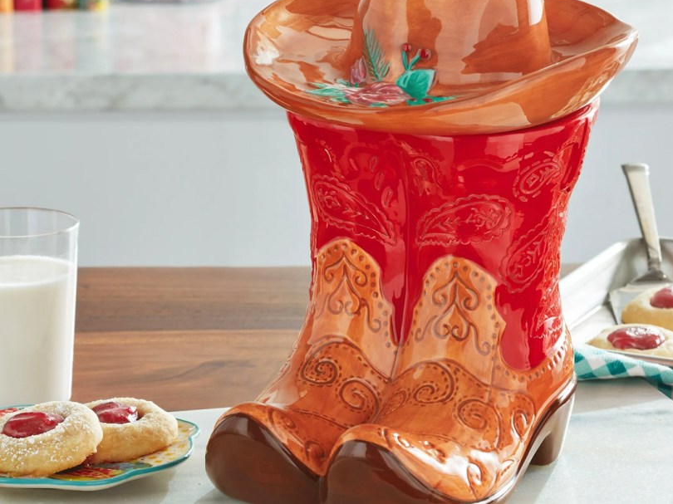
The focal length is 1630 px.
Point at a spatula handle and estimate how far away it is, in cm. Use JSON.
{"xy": [645, 210], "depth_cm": 123.5}
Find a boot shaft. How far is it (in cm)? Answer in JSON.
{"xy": [454, 226], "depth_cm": 80.4}
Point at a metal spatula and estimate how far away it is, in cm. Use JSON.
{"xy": [652, 252], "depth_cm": 122.7}
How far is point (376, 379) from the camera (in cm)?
82.4
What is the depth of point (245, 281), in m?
1.20
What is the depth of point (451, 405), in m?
0.80
